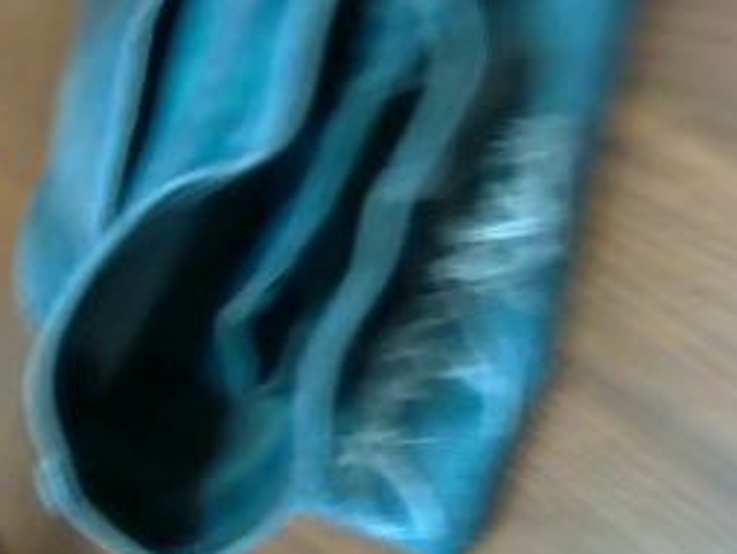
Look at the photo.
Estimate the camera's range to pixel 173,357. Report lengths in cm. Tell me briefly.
Around 27.3 centimetres.

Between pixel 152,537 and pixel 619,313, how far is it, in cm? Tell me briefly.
Straight line: 14.3 centimetres.

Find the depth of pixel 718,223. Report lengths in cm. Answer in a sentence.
The depth is 25.5 centimetres.

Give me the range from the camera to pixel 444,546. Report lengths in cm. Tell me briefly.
Looks like 29.6 centimetres.

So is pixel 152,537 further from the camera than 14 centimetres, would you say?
Yes

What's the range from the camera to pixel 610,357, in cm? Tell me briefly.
About 27.4 centimetres from the camera.

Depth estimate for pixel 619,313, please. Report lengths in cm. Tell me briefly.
Looks like 27.2 centimetres.

